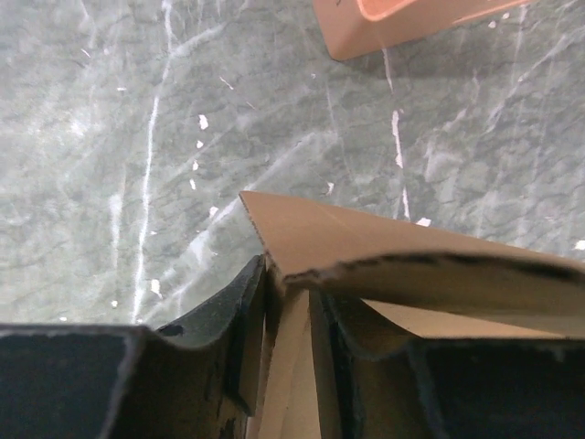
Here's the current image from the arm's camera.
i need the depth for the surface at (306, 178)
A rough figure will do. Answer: Approx. 7in.
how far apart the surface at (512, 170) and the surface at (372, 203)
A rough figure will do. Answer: Approx. 4in.
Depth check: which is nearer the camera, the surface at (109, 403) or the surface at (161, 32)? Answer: The surface at (109, 403).
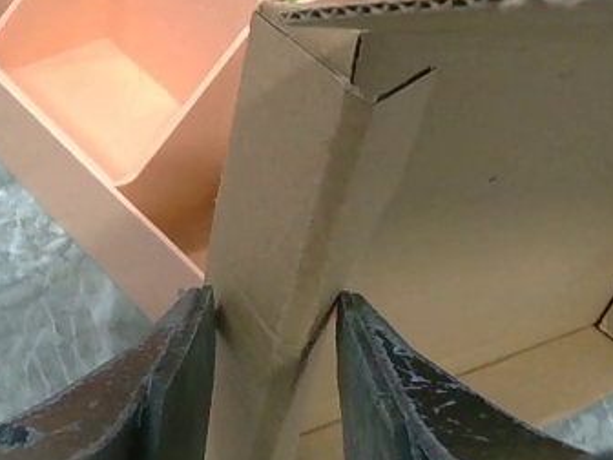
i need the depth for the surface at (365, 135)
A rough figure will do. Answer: Approx. 4in.
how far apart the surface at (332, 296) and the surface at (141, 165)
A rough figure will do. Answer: Approx. 4in.
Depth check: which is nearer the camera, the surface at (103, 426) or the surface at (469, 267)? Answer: The surface at (103, 426).
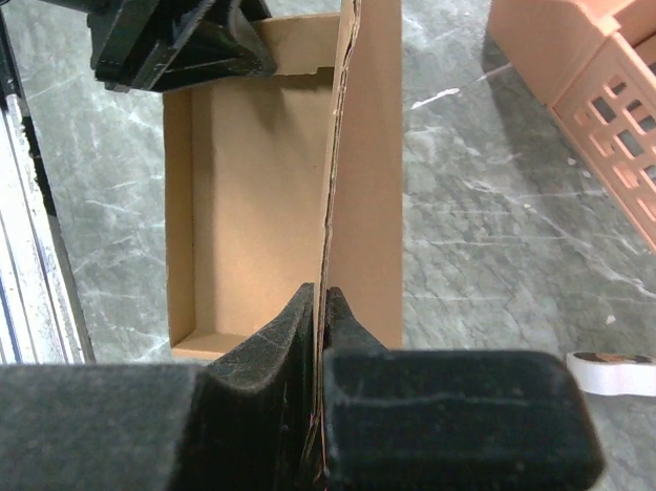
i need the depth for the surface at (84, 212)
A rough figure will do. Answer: Approx. 13in.
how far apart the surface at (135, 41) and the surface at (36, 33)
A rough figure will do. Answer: Approx. 10in.
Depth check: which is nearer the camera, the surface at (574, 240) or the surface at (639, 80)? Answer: The surface at (639, 80).
